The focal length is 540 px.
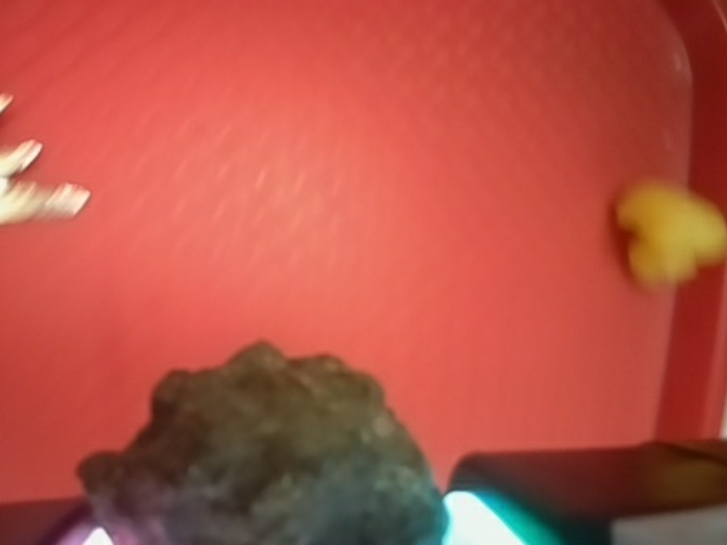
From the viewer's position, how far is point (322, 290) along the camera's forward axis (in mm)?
165

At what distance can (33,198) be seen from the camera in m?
0.135

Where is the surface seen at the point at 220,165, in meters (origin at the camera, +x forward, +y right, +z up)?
(0.153, -0.041, 0.031)

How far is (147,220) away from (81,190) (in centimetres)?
2.0

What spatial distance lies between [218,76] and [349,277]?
0.070 m

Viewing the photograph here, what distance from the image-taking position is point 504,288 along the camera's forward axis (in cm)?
18.5

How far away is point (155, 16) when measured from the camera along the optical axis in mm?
144

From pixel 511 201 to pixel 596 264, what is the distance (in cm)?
4.0

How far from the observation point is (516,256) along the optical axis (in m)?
0.185

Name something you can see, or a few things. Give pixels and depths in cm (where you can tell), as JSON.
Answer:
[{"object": "rock", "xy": [280, 524]}, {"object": "red tray", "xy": [280, 118], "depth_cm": 15.8}]

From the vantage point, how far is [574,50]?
0.188 m

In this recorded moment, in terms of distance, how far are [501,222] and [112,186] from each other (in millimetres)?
122

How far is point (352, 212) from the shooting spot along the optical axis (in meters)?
0.167

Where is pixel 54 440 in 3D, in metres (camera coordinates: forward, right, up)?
(0.141, -0.090, -0.049)

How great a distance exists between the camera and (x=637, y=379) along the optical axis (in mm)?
204

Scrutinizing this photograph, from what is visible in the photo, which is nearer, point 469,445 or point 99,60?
point 99,60
